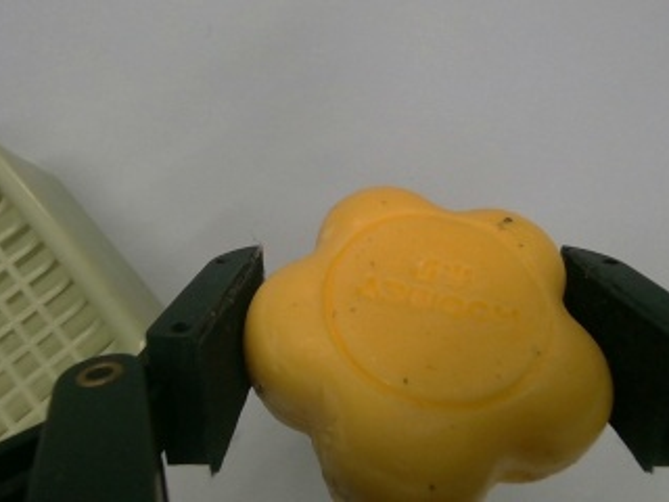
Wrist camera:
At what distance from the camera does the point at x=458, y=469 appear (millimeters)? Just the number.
59
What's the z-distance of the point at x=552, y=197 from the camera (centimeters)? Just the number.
18
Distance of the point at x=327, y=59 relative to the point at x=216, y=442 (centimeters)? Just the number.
17
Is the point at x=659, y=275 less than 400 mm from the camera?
Yes.
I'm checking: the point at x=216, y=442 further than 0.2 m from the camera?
No.
